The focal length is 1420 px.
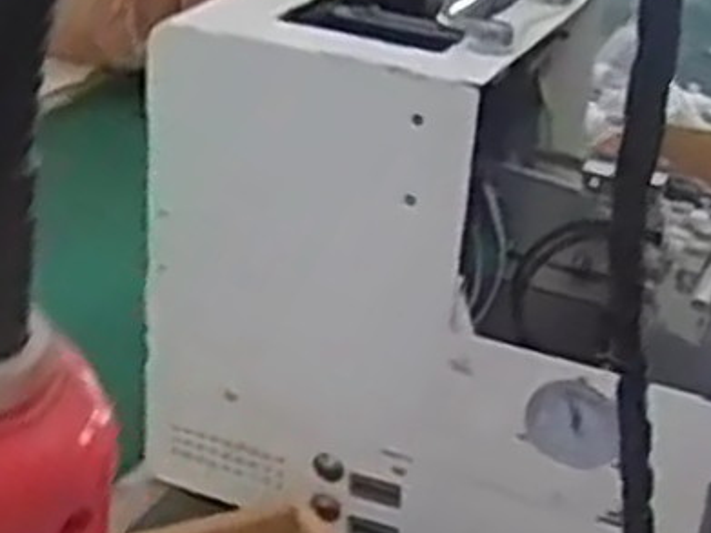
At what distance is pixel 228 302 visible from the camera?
0.713 metres

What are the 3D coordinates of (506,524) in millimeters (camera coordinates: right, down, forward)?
(74, 127, 703)

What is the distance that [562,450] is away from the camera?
683 mm

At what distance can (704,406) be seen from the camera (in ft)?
2.061

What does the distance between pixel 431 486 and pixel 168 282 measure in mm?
168

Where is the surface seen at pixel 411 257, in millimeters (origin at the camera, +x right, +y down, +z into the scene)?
(26, -4, 665)

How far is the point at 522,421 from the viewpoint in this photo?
677mm

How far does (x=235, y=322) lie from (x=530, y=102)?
196 millimetres

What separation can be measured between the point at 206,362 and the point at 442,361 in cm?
13.0

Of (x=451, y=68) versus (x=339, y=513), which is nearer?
(x=451, y=68)

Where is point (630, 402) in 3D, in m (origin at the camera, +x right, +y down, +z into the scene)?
(0.092, 0.045, 0.478)

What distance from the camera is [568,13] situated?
2.460 ft

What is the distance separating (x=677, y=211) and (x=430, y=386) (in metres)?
0.149

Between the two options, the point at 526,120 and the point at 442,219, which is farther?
the point at 526,120

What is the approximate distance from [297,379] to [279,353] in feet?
0.053

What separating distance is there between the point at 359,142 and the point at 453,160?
0.045m

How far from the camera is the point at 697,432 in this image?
635mm

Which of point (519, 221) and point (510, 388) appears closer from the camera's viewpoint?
point (510, 388)

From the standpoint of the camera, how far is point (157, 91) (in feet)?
2.258

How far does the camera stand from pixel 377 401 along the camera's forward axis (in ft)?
2.308

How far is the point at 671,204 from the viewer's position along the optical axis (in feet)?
2.299
